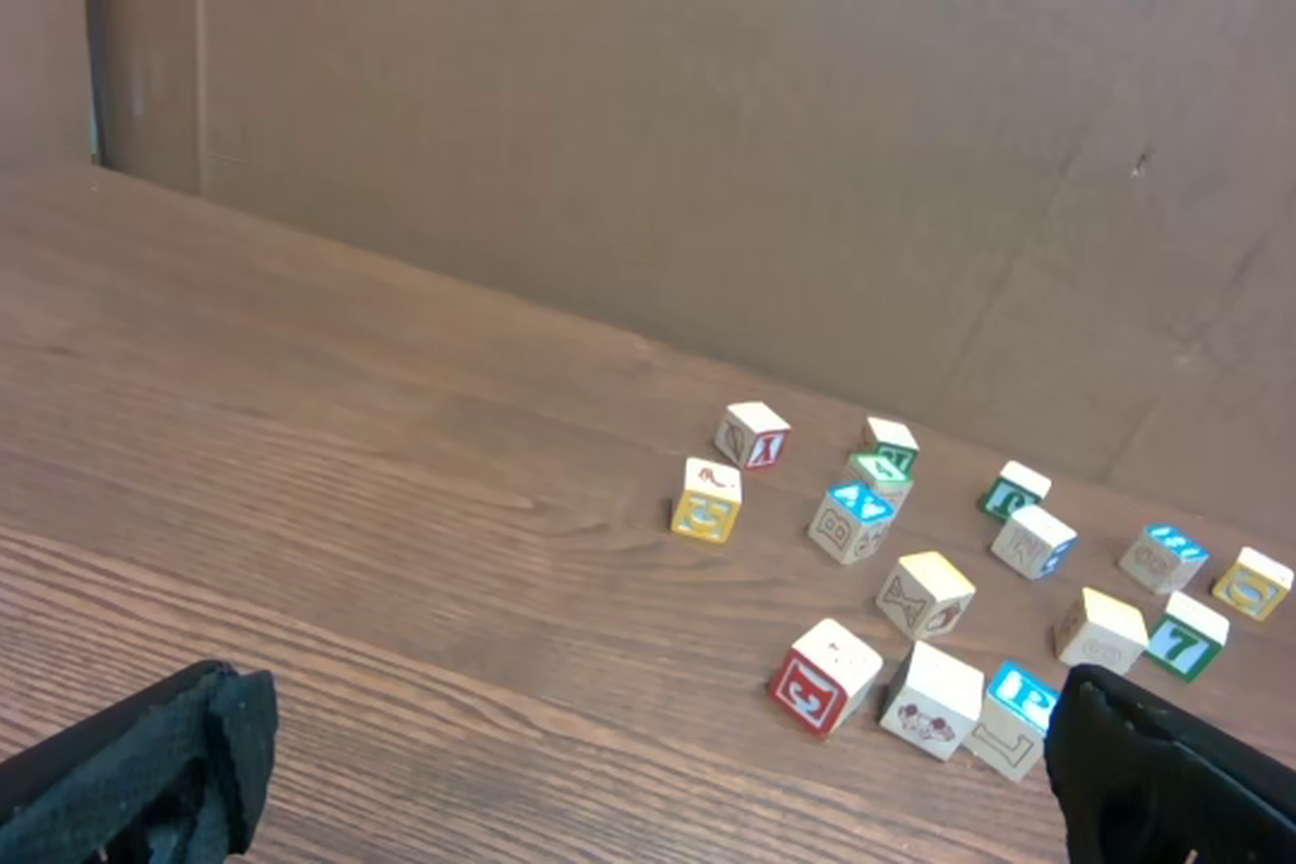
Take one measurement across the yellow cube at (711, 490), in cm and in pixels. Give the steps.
Real size ≈ 4.1 cm
Opposite edges: (699, 539), (718, 464)
Size in the image = sqrt((718 - 699)^2 + (539 - 464)^2) = 77 px
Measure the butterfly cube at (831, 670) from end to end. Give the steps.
Real size ≈ 4.2 cm
Opposite edges: (792, 714), (859, 639)
Size in the image = sqrt((859 - 792)^2 + (714 - 639)^2) = 101 px
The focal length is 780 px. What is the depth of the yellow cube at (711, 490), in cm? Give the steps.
Distance from the camera = focal length * real size / size in the image = 780 * 4.1 / 77 = 41.5 cm
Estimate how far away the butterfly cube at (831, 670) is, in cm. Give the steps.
Distance from the camera = focal length * real size / size in the image = 780 * 4.2 / 101 = 32.4 cm
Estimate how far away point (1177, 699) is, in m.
0.40
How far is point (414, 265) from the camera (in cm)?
62.8
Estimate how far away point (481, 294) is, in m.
0.62
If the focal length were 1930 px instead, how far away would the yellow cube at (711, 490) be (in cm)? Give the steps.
Distance from the camera = focal length * real size / size in the image = 1930 * 4.1 / 77 = 102.8 cm
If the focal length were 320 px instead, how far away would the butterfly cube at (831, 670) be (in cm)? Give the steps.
Distance from the camera = focal length * real size / size in the image = 320 * 4.2 / 101 = 13.3 cm
